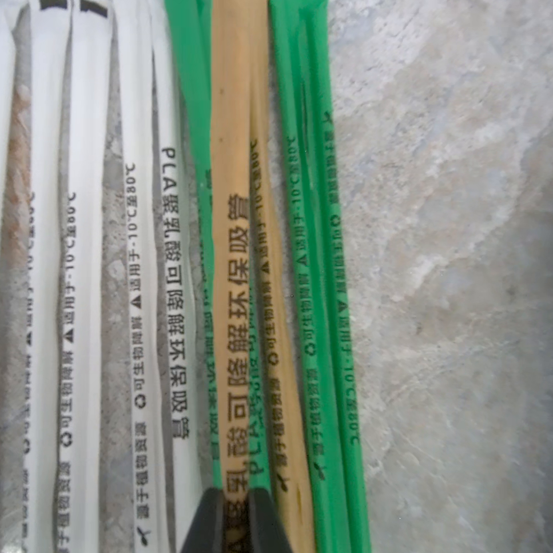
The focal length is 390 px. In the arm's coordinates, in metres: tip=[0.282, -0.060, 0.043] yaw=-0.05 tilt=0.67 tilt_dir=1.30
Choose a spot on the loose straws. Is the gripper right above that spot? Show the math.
Loose straws: at (83, 232)
Where the gripper would land: (239, 500)
Error right in the image ≈ -0.047 m
Error up in the image ≈ 0.070 m
Image right, in the arm's axes = (cos(yaw), sin(yaw)) = (cos(-0.05), sin(-0.05)) = (0.999, -0.050)
Image up, in the arm's axes = (-sin(yaw), cos(yaw)) = (0.050, 0.999)
Move = error right × image right + error up × image up = -0.047 × (0.999, -0.050) + 0.070 × (0.050, 0.999) = (-0.043, 0.072) m
Target = tip + move = (0.282, -0.060) + (-0.043, 0.072) = (0.239, 0.012) m
Distance to move = √((-0.043)² + 0.072²) = 0.084 m
Lined up (within 0.02 m)? 0.084 ≥ 0.02, so no
